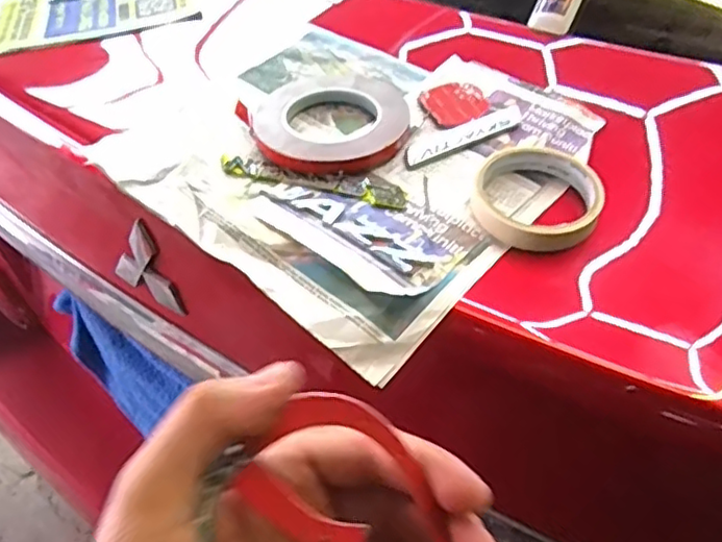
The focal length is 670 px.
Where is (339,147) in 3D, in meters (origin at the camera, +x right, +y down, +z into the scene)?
(-0.017, -0.096, 0.518)

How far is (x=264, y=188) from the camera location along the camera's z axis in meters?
0.502

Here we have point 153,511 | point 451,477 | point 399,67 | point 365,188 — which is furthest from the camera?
point 399,67

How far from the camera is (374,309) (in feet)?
1.405

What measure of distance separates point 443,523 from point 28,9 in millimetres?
764

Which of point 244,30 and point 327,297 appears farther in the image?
point 244,30

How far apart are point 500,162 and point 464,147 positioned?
43 millimetres

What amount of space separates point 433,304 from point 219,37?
18.53 inches

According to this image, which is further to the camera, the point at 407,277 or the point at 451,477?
the point at 407,277

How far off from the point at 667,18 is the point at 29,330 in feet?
3.064

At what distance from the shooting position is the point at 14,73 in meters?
0.690

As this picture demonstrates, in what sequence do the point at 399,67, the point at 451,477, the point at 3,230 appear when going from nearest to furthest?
1. the point at 451,477
2. the point at 399,67
3. the point at 3,230

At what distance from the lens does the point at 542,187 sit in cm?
50.5

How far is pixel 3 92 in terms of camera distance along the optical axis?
2.344 ft

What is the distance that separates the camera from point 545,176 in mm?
512

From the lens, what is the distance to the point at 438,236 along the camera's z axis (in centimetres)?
46.8

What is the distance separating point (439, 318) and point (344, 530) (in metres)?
0.214

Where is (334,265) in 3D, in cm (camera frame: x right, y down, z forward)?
(-1.7, -0.4, 44.5)

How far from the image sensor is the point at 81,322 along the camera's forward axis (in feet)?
2.615

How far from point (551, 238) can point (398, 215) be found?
0.107 m

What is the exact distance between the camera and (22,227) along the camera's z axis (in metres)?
0.906

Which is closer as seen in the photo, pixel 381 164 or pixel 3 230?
pixel 381 164

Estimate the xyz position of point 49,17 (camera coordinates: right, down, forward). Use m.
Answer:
(-0.347, -0.283, 0.728)
